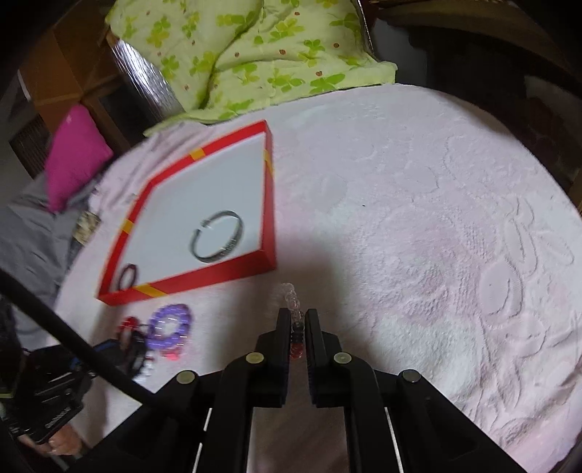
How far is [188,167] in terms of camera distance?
1.181 ft

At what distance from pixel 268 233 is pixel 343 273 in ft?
0.234

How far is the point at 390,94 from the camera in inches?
13.83

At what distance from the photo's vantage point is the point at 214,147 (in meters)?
0.340

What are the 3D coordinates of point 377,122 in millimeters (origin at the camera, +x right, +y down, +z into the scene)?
(127, -206, 284)

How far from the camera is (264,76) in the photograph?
51.7 centimetres

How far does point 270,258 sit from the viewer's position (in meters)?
0.179

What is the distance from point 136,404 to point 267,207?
25.4 centimetres

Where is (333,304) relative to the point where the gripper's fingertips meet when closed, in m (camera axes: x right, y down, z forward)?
(0.027, -0.002, 0.028)

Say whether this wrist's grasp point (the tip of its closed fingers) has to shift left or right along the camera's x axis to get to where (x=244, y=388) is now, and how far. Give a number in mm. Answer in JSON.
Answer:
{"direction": "left", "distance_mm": 18}

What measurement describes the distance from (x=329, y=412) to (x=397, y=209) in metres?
0.175

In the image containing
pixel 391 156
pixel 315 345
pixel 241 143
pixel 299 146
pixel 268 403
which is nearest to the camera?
pixel 268 403

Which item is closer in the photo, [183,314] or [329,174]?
[183,314]

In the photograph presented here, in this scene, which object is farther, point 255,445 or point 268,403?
point 255,445

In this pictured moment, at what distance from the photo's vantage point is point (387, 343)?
0.430 feet

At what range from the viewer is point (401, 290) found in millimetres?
149

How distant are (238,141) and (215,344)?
1.053ft

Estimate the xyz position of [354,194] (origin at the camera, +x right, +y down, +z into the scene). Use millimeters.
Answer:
(59, -61, 210)

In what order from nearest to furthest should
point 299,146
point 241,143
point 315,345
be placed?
point 315,345 < point 299,146 < point 241,143

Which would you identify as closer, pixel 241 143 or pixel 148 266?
pixel 148 266

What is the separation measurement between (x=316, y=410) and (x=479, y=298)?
14.1 cm

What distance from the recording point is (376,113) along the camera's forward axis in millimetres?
305

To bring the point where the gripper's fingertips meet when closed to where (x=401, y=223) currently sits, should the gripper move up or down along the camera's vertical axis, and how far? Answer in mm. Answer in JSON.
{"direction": "up", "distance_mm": 65}

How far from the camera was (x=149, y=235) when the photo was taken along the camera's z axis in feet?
0.925

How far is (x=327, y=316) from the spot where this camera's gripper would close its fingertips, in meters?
0.033

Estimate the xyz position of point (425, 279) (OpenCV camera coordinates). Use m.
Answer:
(0.098, 0.017, 0.147)

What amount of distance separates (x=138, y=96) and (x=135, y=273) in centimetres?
99.9
